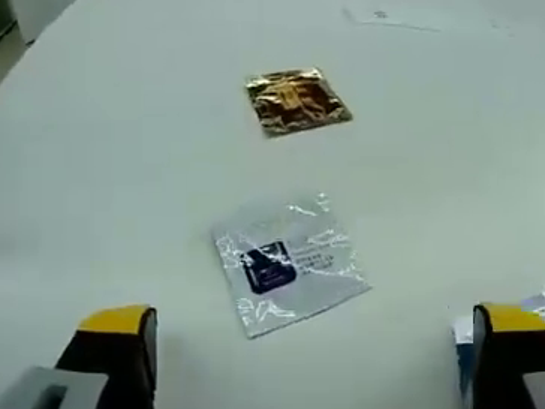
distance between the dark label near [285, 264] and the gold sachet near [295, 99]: 127 millimetres.
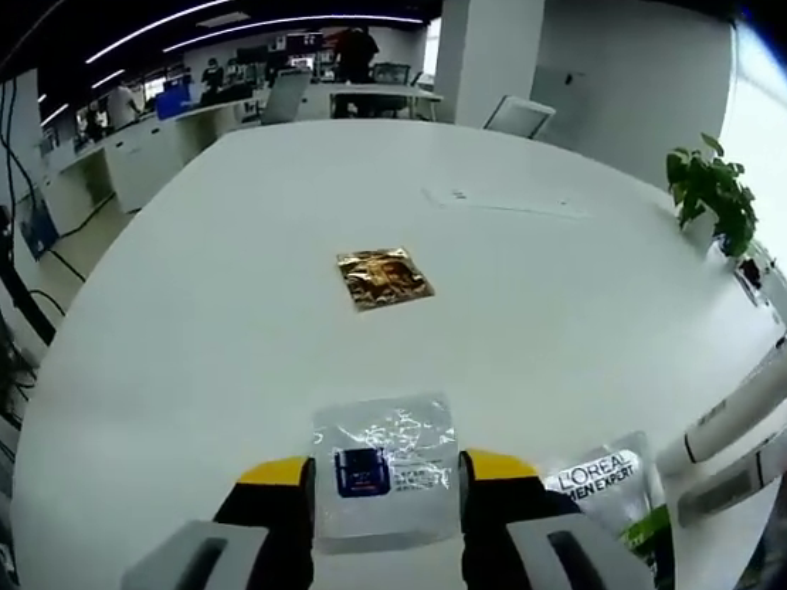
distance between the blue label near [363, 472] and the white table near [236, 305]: 171 millimetres.
